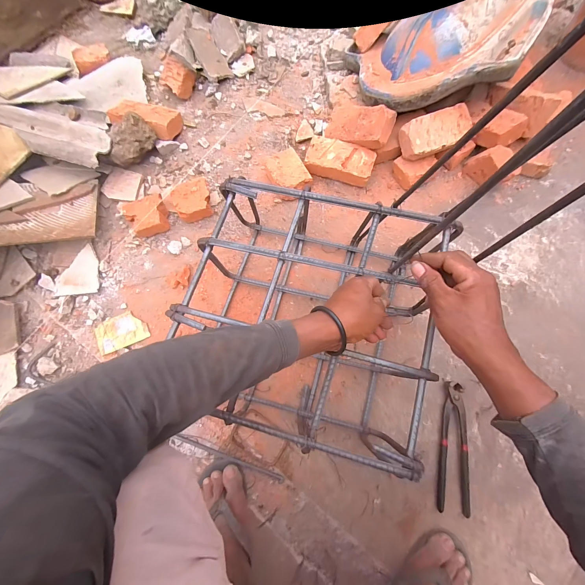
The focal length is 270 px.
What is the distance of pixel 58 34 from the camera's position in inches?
30.92

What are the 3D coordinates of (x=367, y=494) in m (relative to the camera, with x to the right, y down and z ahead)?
(0.137, 0.371, 0.492)

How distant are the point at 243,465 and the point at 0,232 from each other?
2.289ft

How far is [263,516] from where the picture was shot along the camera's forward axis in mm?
491

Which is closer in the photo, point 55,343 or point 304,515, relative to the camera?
point 304,515

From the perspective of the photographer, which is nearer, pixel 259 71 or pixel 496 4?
pixel 496 4

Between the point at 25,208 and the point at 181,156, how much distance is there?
356 mm

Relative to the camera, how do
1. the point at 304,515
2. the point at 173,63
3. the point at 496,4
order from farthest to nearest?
1. the point at 173,63
2. the point at 496,4
3. the point at 304,515

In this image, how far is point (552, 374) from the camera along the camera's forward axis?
539 mm

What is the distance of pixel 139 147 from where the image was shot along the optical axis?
0.63 meters

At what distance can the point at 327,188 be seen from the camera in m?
0.66

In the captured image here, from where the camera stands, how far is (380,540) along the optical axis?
1.550 ft

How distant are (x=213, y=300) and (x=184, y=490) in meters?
0.40

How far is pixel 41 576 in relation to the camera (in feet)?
0.42

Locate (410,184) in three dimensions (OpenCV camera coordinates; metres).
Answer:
(0.272, -0.251, 0.621)

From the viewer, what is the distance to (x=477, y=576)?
44.6 cm

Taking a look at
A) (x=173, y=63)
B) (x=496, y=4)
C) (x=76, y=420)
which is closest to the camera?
(x=76, y=420)

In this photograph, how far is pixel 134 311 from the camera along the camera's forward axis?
594 mm

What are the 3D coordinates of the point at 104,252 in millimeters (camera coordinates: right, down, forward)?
(-438, -92, 626)

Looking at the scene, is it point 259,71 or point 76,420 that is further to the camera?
point 259,71

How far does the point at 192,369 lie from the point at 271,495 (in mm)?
417

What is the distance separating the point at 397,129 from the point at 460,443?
672mm

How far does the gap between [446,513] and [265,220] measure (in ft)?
2.23
